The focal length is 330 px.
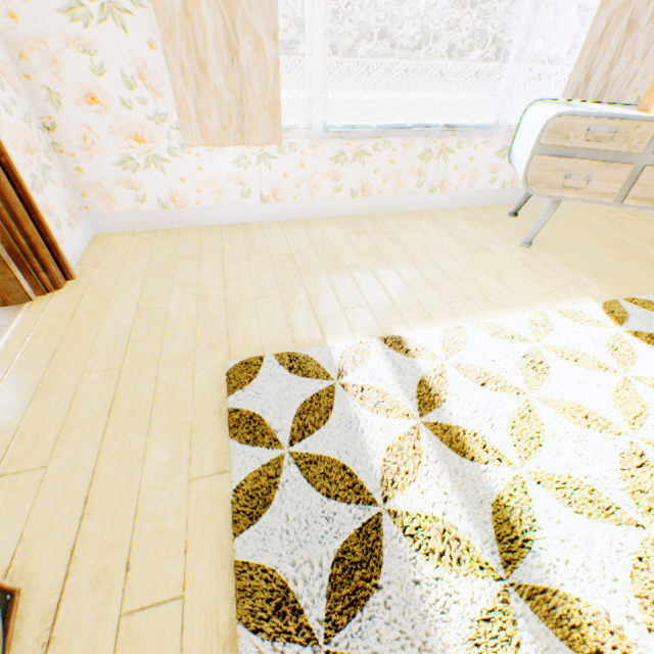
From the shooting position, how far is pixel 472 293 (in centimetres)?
221

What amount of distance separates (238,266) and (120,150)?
3.89 ft

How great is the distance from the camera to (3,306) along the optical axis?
1.92m

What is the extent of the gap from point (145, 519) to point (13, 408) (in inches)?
33.7

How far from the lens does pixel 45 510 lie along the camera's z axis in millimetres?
1122

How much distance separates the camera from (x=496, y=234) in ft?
9.59

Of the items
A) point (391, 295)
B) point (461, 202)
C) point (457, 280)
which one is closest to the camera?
point (391, 295)

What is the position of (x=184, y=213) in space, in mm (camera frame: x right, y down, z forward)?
(-1188, -949, 2725)

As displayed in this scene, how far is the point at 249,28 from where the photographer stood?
202cm

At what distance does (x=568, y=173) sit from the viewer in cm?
235

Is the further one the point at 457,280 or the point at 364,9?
the point at 364,9

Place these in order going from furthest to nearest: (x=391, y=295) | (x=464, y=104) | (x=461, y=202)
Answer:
(x=464, y=104) > (x=461, y=202) > (x=391, y=295)

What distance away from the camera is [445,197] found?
3.26 metres

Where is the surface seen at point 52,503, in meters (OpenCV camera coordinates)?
(-0.96, 0.61, 1.14)

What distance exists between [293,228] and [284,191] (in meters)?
0.32

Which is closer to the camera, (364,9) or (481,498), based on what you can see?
(481,498)

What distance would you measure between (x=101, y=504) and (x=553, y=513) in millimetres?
1575

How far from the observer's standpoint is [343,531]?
1087 mm

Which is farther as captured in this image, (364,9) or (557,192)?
(364,9)

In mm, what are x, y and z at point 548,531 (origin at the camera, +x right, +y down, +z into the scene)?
(745, 690, 1101)

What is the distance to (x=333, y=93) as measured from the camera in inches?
1734

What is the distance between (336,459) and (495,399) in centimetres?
80

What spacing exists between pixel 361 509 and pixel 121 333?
1.53m
